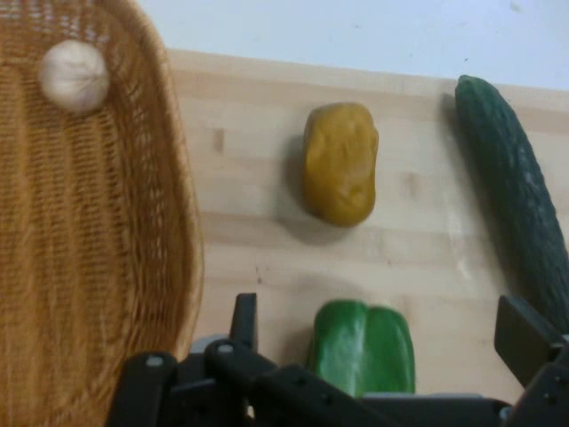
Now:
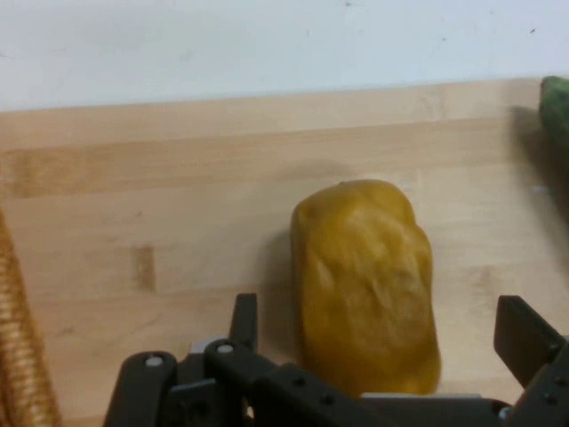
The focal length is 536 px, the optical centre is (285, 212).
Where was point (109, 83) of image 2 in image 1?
[211, 41]
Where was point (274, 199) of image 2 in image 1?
[297, 118]
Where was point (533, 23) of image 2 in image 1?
[464, 50]
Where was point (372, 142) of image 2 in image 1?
[358, 98]
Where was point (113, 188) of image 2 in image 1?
[206, 96]
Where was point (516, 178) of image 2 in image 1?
[438, 131]
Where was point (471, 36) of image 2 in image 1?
[425, 51]
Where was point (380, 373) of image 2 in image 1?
[342, 184]
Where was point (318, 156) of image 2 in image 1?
[326, 100]
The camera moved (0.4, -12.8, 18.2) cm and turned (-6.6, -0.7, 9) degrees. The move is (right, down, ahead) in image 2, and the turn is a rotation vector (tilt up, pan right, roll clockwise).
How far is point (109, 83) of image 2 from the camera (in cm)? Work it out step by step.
Match in image 1: (211, 41)
Lens distortion: small
With the camera's turn undone = (211, 41) rotated by (6.6, 0.7, -9) degrees = (183, -15)
Disparity in y = -15 - 83 = -98 px
Pixels from centre = -15 - 212 = -227 px
Depth = (focal length * move down - pixels from centre * move ahead) / disparity = (536 * (-12.8) - (-227) * 18.2) / (-98) = (-6860.8 - (-4131.4)) / (-98) = -2729.4 / (-98) = 27.9 cm
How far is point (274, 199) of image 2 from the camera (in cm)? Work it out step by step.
Match in image 1: (297, 118)
Lens distortion: small
With the camera's turn undone = (297, 118) rotated by (6.6, 0.7, -9) degrees = (284, 52)
Disparity in y = 52 - 199 = -147 px
Pixels from centre = 52 - 212 = -160 px
Depth = (focal length * move down - pixels from centre * move ahead) / disparity = (536 * (-12.8) - (-160) * 18.2) / (-147) = (-6860.8 - (-2912)) / (-147) = -3948.8 / (-147) = 26.9 cm
